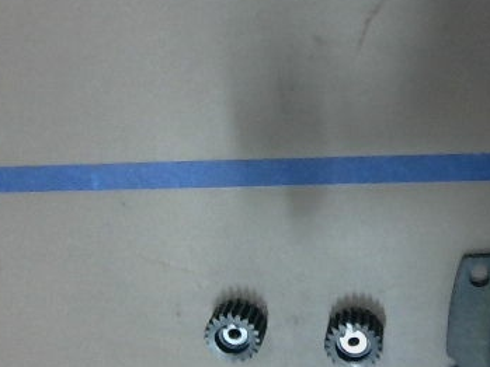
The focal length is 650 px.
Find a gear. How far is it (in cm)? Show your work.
Location: (236, 327)
Endpoints: (223, 356), (249, 303)
Size in pixels = √((249 - 223)² + (356 - 303)²) = 59 px
Real size ≈ 2.2 cm
Distance = focal length × real size / size in pixels = 650 × 2.2 / 59 = 24.2 cm
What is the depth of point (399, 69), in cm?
20.9
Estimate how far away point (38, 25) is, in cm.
21.4
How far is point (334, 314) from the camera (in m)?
0.241
